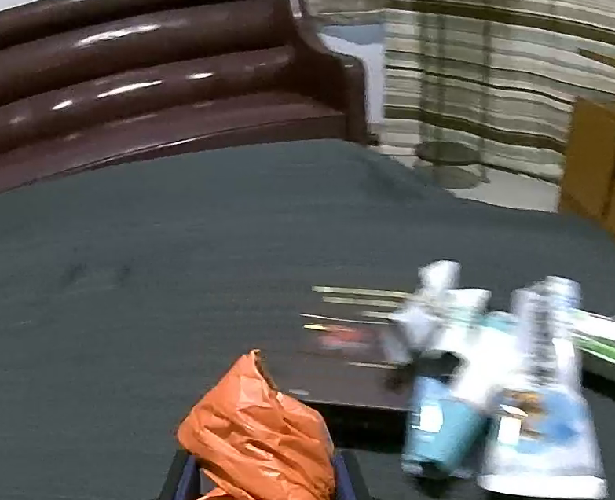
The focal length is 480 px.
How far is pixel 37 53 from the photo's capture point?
1.69 m

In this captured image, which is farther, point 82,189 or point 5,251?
point 82,189

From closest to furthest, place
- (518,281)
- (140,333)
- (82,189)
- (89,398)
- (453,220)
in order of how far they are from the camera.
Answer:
(89,398), (140,333), (518,281), (453,220), (82,189)

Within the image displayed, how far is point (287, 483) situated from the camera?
0.319 feet

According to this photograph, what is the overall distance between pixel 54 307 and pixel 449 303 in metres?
0.24

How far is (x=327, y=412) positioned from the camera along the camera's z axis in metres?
0.18

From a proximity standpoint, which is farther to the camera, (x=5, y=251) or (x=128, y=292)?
(x=5, y=251)

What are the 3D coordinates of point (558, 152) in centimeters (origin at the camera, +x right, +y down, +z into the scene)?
(111.7, -47.9, 194.0)

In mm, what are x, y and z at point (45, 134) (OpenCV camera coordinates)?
(-1029, -515, 1722)

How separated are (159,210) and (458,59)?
6.117 ft

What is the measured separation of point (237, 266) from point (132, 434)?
0.14 m

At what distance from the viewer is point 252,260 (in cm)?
32.2

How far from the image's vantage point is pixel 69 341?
0.831 ft

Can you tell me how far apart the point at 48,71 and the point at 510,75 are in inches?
75.63

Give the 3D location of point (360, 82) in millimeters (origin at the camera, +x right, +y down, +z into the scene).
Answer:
(203, -631, 1730)

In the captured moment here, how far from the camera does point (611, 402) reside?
0.650ft

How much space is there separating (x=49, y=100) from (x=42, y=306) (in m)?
1.83

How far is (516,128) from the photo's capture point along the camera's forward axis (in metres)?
1.98

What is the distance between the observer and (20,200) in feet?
1.68

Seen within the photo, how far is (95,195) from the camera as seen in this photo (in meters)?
0.49

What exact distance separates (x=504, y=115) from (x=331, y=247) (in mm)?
1941

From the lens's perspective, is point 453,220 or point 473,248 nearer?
point 473,248

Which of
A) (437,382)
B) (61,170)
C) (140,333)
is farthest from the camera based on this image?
(61,170)
